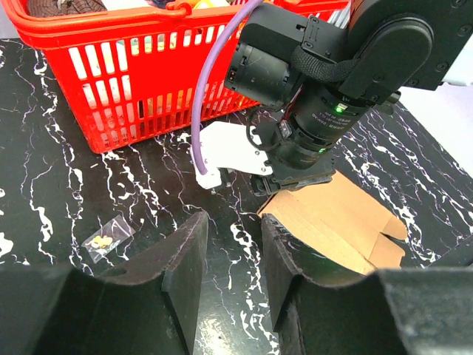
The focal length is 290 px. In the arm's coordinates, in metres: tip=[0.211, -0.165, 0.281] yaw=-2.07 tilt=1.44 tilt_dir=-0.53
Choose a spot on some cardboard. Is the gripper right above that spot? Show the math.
Cardboard: pixel (334, 216)
Spot straight below the gripper: (187, 305)
Offset right in the picture ≈ 0.239 m
Offset up in the picture ≈ 0.155 m
Picture right, in the arm's axes = (cos(yaw), sin(yaw)) = (cos(-2.07), sin(-2.07)) = (-0.479, -0.878)
Picture up, in the arm's axes = (-sin(yaw), cos(yaw)) = (0.878, -0.479)
Move = offset right × picture right + offset up × picture up = 0.239 × (-0.479, -0.878) + 0.155 × (0.878, -0.479) = (0.022, -0.284) m
New position = tip + move = (0.211, -0.165) + (0.022, -0.284) = (0.233, -0.449) m
Distance to move = √(0.022² + (-0.284)²) = 0.285 m
Lined up (within 0.02 m)? 0.285 ≥ 0.02, so no
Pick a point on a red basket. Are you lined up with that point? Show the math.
Red basket: pixel (126, 66)
Spot straight below the gripper: (187, 305)
Offset right in the picture ≈ -0.109 m
Offset up in the picture ≈ 0.223 m
Picture right, in the arm's axes = (cos(yaw), sin(yaw)) = (cos(-2.07), sin(-2.07)) = (-0.479, -0.878)
Picture up, in the arm's axes = (-sin(yaw), cos(yaw)) = (0.878, -0.479)
Move = offset right × picture right + offset up × picture up = -0.109 × (-0.479, -0.878) + 0.223 × (0.878, -0.479) = (0.248, -0.011) m
New position = tip + move = (0.211, -0.165) + (0.248, -0.011) = (0.459, -0.176) m
Distance to move = √(0.248² + (-0.011)²) = 0.248 m
Lined up (within 0.02 m)? 0.248 ≥ 0.02, so no
